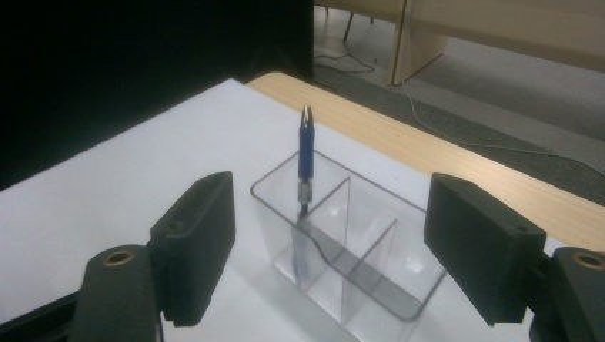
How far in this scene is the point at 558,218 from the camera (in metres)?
0.33

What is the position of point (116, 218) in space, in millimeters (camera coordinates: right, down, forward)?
(-199, 51, 330)

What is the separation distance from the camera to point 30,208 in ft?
1.13

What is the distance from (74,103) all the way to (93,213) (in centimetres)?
63.7

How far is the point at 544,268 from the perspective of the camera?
0.218ft

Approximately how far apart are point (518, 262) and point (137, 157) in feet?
1.39

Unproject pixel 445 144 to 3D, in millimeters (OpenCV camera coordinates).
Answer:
(196, -36, 420)

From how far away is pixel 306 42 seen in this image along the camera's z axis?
133.4 centimetres

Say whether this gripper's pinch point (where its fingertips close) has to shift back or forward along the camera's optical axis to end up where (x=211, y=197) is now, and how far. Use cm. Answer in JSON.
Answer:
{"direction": "back", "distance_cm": 3.1}

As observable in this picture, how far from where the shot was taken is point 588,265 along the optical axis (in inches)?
2.40

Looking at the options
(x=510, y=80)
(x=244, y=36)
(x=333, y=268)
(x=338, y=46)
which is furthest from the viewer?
(x=338, y=46)

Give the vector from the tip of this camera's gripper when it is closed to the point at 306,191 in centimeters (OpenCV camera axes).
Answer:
(-0.6, 0.9, 12.7)

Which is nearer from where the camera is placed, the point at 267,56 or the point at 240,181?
the point at 240,181

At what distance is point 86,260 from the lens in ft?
0.97

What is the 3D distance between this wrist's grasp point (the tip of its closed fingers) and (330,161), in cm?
12.1

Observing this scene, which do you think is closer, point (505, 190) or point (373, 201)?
point (373, 201)

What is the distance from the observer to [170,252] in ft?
0.21

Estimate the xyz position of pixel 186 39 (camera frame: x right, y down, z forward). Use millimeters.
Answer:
(-363, -415, 969)

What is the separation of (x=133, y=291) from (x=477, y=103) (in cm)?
186.6

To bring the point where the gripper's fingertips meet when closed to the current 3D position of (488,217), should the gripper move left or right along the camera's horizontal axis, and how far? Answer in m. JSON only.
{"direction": "right", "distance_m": 0.036}

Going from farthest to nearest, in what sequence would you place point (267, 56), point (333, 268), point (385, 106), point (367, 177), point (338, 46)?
point (338, 46)
point (385, 106)
point (267, 56)
point (367, 177)
point (333, 268)

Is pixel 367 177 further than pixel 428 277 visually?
Yes

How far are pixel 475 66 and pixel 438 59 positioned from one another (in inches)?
8.74

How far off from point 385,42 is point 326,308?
7.414 ft

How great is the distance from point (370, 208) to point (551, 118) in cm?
175.4

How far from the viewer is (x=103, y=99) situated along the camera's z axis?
33.57 inches

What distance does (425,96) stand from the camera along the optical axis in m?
1.69
